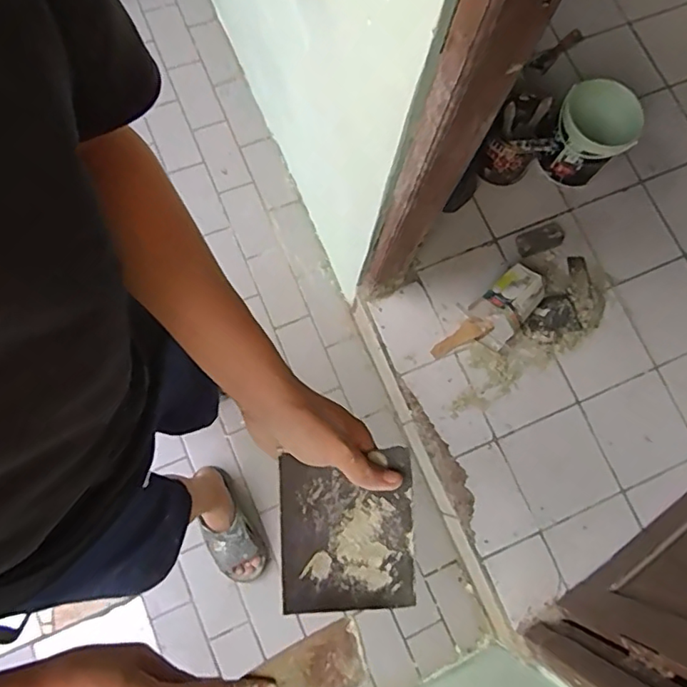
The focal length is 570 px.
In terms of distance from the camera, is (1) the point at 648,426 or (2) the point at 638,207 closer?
(1) the point at 648,426

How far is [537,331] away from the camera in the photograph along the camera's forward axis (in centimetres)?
132.2

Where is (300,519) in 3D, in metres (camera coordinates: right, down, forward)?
(-0.036, 0.149, 0.480)

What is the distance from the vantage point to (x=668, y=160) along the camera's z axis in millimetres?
1459

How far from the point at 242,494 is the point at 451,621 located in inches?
22.78

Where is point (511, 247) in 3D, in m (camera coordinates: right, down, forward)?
(0.403, -0.232, 1.362)

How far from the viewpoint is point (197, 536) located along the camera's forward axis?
1.348 m

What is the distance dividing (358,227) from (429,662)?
1.055 meters

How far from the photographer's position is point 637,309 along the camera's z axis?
136.9 cm

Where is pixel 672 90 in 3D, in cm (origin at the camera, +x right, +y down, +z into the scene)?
(90.4, -69.6, 155.5)

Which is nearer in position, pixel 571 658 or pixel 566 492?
pixel 571 658

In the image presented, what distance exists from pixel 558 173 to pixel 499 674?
116.1cm

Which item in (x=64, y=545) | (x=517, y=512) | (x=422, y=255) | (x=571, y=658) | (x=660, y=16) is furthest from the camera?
(x=660, y=16)

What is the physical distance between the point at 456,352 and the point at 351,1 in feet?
2.579

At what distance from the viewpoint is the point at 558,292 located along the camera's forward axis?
1.357 meters

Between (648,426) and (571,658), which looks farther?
(648,426)

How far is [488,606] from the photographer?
132.5 cm

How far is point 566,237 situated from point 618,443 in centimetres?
50.9

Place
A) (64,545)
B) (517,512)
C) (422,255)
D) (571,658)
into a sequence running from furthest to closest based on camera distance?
1. (422,255)
2. (517,512)
3. (571,658)
4. (64,545)

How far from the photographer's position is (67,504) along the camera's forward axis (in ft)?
1.238

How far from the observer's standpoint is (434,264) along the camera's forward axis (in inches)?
53.01

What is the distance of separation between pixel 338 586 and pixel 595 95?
1259 mm

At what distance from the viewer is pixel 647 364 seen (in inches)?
52.86
